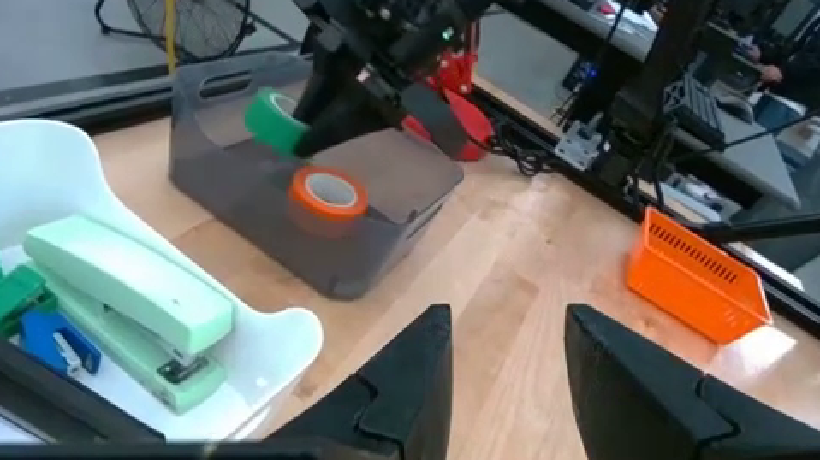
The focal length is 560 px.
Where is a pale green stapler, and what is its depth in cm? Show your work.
Position in the image: (148, 312)
Edges: (45, 226), (225, 376)
Size in the image = √((225 - 45)² + (376 - 226)²) = 234 px
Actual size ≈ 11.8 cm
Distance from the camera = focal length · actual size / size in the image = 560 · 11.8 / 234 = 28.2 cm
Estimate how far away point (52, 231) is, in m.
0.278
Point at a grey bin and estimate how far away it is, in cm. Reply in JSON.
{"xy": [228, 170], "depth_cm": 37.6}
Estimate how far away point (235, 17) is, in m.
2.069
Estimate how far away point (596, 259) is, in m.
0.617
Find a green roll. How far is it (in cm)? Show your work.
Position in the image: (273, 127)
Edges: (249, 104), (300, 135)
Size in the image = √((300 - 249)² + (135 - 104)²) = 60 px
Actual size ≈ 4.1 cm
Distance from the camera = focal length · actual size / size in the image = 560 · 4.1 / 60 = 38.3 cm
